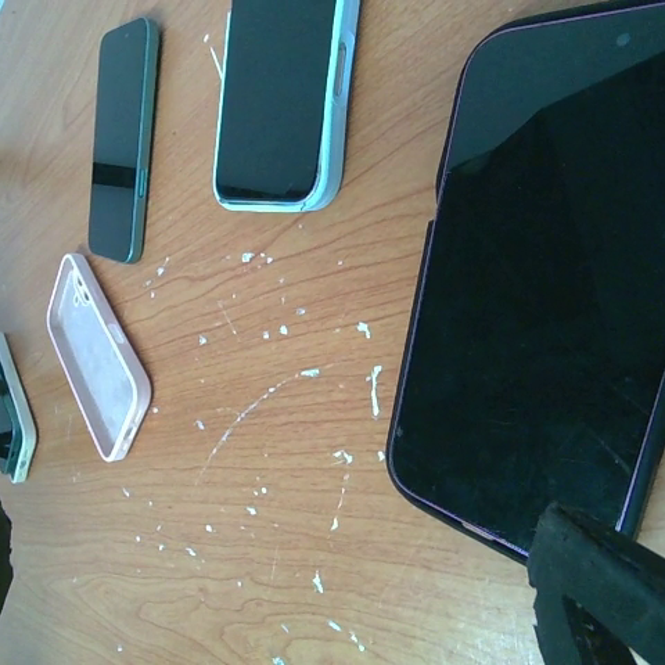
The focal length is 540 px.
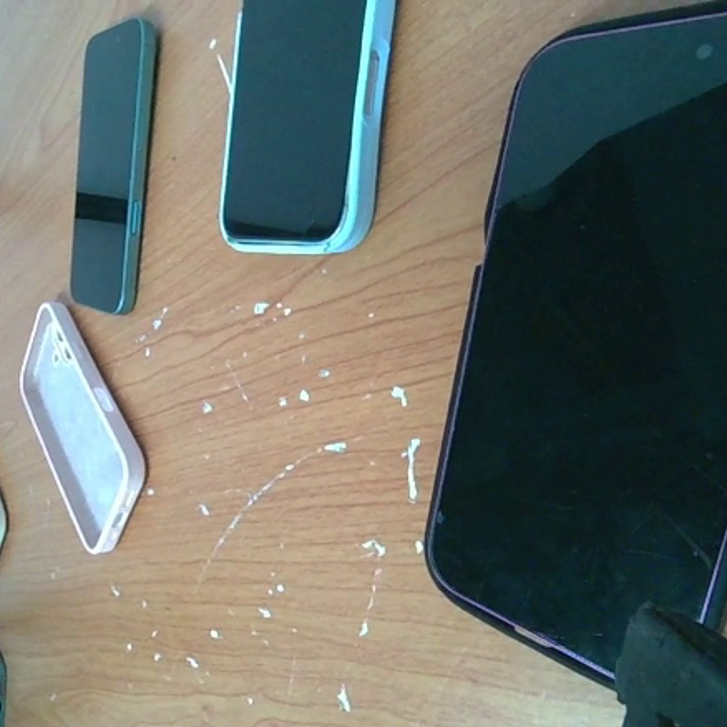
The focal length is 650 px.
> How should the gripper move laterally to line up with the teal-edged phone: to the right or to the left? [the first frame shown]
left
